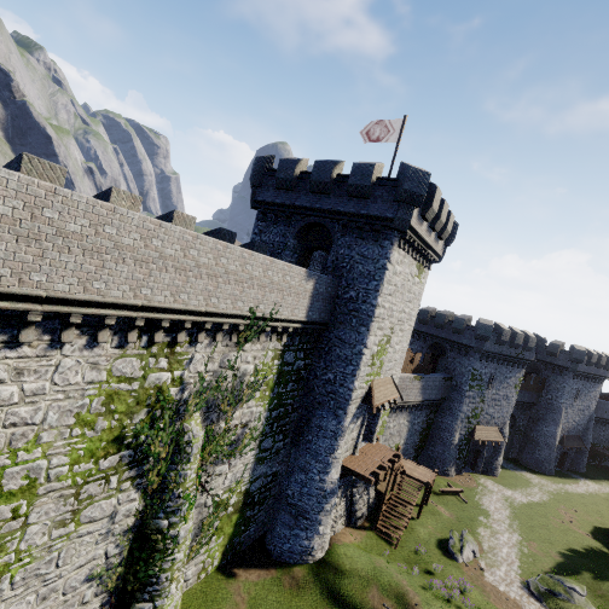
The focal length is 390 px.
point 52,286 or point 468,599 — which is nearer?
point 52,286

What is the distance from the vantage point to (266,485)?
2224 centimetres

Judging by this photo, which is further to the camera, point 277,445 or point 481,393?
point 481,393

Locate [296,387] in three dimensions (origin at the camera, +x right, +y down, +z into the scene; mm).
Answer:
(-489, 4867, 22477)

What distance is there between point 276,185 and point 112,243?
52.2ft

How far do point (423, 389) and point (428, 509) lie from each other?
10.9 meters

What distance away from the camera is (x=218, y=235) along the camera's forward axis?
19467 mm

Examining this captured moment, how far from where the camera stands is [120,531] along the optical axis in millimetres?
13439

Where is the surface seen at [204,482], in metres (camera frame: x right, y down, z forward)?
(-4.33, 7.72, 16.32)

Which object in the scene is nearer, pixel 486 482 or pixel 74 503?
pixel 74 503

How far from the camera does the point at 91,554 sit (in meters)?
12.6

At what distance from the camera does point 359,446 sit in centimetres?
2503

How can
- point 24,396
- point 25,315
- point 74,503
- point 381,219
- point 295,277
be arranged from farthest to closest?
point 381,219
point 295,277
point 74,503
point 24,396
point 25,315

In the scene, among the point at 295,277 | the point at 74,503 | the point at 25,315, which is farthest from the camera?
the point at 295,277

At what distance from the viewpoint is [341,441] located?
2231 cm

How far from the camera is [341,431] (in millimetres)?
22168

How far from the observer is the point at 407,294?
1040 inches

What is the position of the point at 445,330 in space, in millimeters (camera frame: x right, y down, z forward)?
(16115, 3049, 45054)

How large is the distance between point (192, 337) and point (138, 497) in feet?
20.3

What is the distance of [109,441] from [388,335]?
17.5 m

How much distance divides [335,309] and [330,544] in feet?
46.9

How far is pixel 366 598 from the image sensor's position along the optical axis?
20.3 m

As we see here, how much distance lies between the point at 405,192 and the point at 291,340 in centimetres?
972
